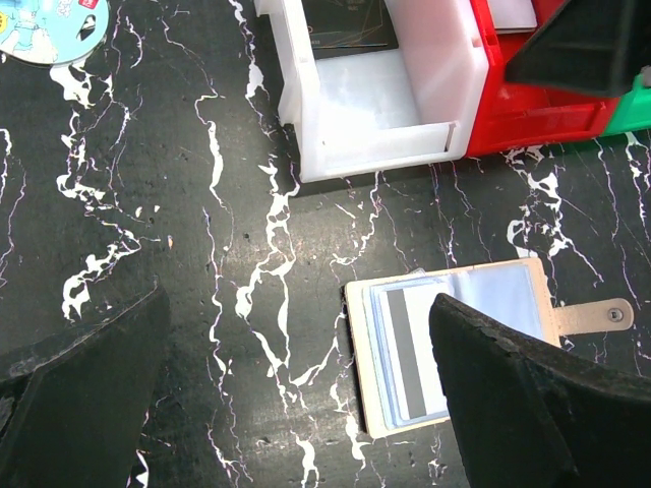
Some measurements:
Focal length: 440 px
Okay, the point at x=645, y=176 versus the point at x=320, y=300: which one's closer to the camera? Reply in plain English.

I'd say the point at x=320, y=300.

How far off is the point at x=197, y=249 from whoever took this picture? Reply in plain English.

Maybe 29.2cm.

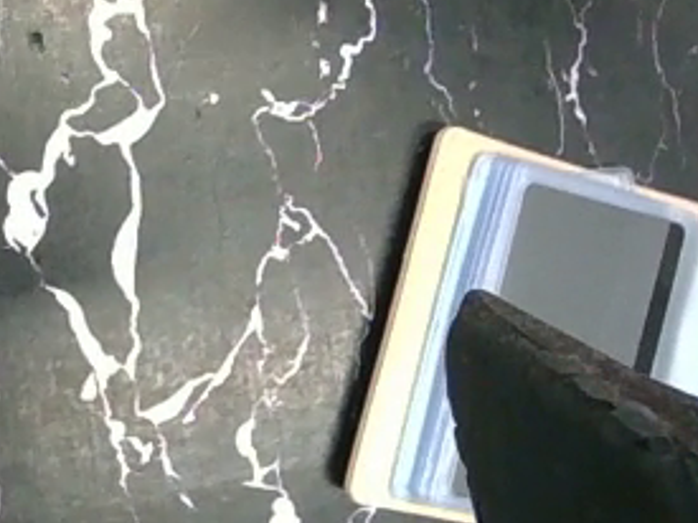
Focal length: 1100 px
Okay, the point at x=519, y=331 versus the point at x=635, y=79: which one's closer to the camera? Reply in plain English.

I'd say the point at x=519, y=331.

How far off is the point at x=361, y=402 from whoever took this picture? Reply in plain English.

Maybe 31.2cm.

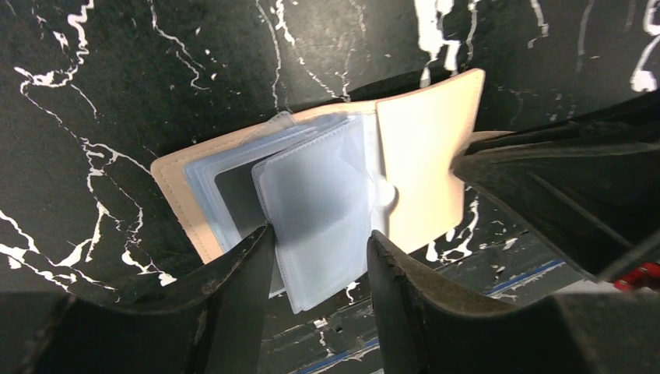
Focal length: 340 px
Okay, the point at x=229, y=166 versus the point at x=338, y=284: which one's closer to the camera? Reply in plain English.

I'd say the point at x=229, y=166.

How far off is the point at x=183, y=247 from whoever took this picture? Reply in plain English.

Maybe 17.4cm.

